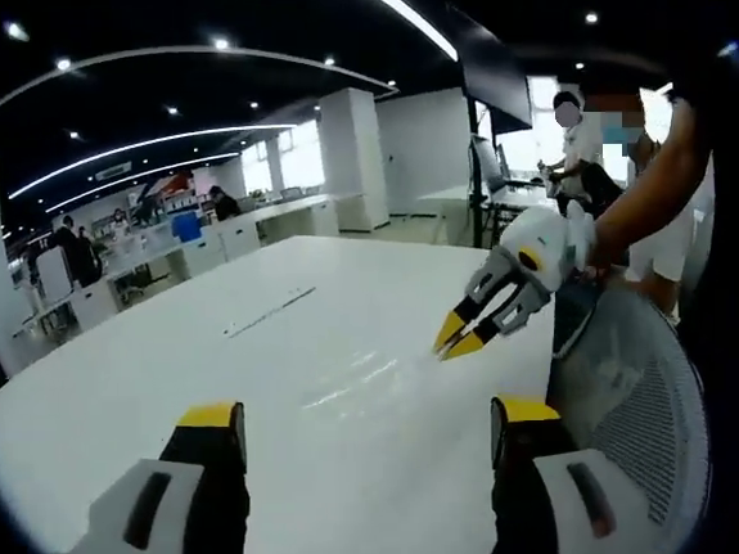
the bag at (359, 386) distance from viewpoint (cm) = 37.8
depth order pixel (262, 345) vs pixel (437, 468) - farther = pixel (262, 345)
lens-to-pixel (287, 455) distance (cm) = 26.8
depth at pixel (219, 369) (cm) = 43.4
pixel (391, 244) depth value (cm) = 105.3
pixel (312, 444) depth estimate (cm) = 28.5
